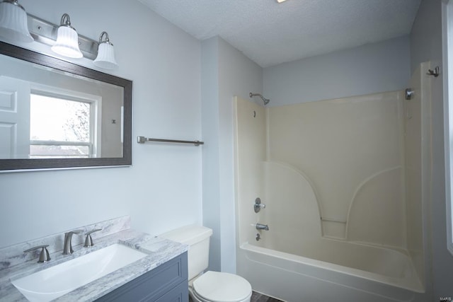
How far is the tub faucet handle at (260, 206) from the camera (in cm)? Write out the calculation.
Edge pixels: (256, 197), (264, 208)
Real size ≈ 15.6 cm
Size in pixels = √((264 - 256)² + (208 - 197)²) = 14 px
Focal length ≈ 220 px
Distance = focal length × real size / size in pixels = 220 × 15.6 / 14 = 245.1 cm
